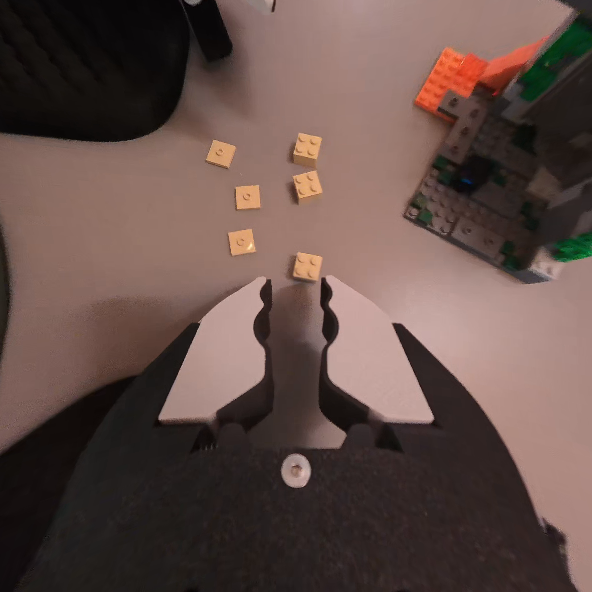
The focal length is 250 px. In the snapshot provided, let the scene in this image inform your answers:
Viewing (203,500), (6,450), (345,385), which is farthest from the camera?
(6,450)

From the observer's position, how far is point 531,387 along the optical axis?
16.3 centimetres

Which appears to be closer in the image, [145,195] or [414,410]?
[414,410]

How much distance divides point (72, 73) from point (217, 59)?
9.3 cm

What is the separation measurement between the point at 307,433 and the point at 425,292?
121 millimetres

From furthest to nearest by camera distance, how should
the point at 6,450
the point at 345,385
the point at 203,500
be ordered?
the point at 6,450 > the point at 345,385 > the point at 203,500

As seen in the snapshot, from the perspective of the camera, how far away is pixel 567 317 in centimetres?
16.8

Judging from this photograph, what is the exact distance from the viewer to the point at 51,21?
16.2 cm

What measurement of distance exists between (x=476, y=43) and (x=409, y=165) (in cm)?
11.2

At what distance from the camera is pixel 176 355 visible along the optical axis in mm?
80

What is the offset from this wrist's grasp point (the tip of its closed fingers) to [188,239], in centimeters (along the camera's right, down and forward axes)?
(-7.4, -3.0, 2.5)

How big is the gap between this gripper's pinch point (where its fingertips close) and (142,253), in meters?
0.11

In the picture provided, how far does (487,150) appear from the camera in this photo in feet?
0.57

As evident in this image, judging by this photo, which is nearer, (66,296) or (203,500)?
(203,500)

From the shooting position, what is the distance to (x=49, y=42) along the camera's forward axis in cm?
16.1

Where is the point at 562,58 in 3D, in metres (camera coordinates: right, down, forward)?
(0.144, -0.128, 0.134)

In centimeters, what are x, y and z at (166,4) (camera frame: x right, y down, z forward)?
(-8.8, -19.9, 16.9)

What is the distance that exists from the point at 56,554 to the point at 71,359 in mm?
158

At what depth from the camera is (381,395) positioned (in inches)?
2.69

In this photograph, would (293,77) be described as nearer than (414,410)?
No

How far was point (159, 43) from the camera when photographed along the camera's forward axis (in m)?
0.17

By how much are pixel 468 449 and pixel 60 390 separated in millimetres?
216

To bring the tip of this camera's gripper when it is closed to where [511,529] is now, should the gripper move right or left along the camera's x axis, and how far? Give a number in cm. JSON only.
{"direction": "right", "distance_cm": 3.9}

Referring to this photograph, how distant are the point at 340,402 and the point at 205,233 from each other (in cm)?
14.5

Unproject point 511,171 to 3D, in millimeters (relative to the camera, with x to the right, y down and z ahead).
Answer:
(149, -86, 172)

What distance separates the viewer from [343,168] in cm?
17.6

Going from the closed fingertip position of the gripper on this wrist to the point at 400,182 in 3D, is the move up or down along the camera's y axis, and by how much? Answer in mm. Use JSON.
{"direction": "up", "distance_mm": 71}
